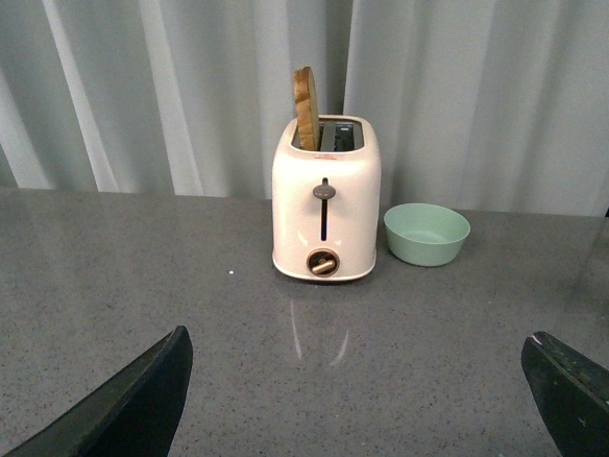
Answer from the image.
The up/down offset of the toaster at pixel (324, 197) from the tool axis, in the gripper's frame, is 99 mm down.
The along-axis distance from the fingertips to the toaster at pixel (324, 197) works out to 339 mm.
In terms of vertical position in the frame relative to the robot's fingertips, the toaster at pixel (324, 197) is further up.
